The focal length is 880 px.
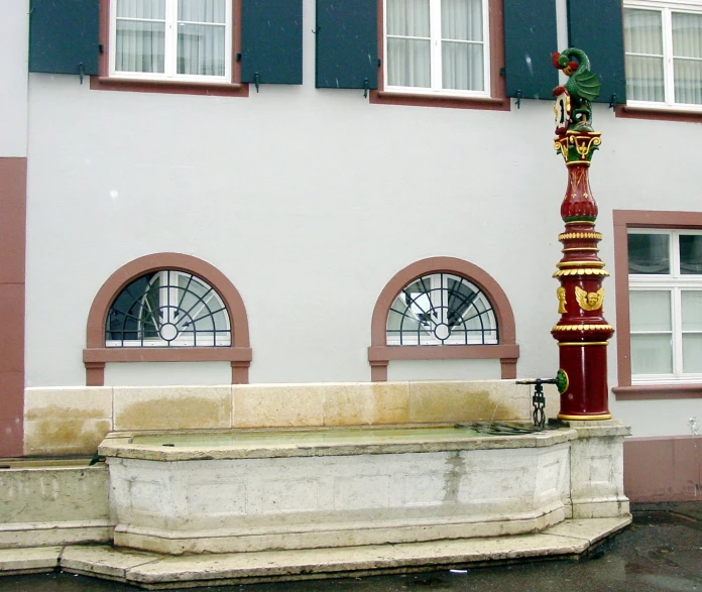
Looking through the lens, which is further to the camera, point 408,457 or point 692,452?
point 692,452

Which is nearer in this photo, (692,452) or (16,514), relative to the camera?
(16,514)

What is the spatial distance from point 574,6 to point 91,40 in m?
4.89

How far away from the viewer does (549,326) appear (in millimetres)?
9039

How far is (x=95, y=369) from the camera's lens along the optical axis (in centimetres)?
809

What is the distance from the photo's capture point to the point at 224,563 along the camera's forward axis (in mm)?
6285

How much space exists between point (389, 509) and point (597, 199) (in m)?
4.22

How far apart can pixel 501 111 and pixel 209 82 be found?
2.97 metres

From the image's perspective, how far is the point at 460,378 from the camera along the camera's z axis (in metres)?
8.80

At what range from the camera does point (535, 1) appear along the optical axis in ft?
30.0

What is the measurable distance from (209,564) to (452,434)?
2658 mm

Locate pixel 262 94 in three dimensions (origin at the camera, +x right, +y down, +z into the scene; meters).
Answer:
(-0.86, -1.96, 8.61)

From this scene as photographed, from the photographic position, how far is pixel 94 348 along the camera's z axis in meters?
8.09

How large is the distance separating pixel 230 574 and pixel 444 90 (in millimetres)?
5319

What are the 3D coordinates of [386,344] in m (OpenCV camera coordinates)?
(0.36, 0.48, 8.78)

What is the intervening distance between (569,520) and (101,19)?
6244 millimetres

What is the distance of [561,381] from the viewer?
791cm

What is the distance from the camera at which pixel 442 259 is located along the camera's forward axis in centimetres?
884

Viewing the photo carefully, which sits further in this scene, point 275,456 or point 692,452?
point 692,452

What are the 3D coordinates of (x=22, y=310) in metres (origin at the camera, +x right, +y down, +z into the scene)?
(-2.98, 0.13, 8.02)

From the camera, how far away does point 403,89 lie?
29.5 ft
